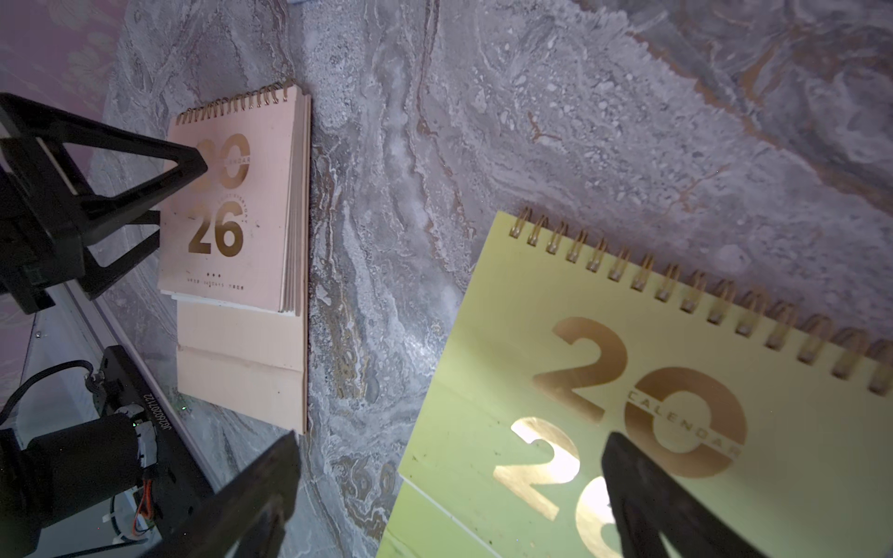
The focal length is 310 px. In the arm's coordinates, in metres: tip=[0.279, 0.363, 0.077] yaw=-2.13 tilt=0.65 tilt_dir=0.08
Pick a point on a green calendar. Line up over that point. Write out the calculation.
Green calendar: at (507, 348)
Spot straight below the gripper: (494, 399)
Offset right in the picture ≈ 0.006 m
Offset up in the picture ≈ 0.023 m
Picture right, in the arm's axes = (cos(yaw), sin(yaw)) = (cos(-2.13), sin(-2.13)) = (-0.531, -0.848)
Picture up, in the arm's axes = (-sin(yaw), cos(yaw)) = (0.848, -0.531)
Move = offset right · picture right + offset up · picture up = 0.006 · (-0.531, -0.848) + 0.023 · (0.848, -0.531) = (0.016, -0.017) m
New position = tip + move = (0.279, 0.363) + (0.016, -0.017) = (0.295, 0.346) m
Length of the move = √(0.016² + (-0.017)²) = 0.023 m
Already lined up (within 0.02 m)? 0.023 ≥ 0.02, so no
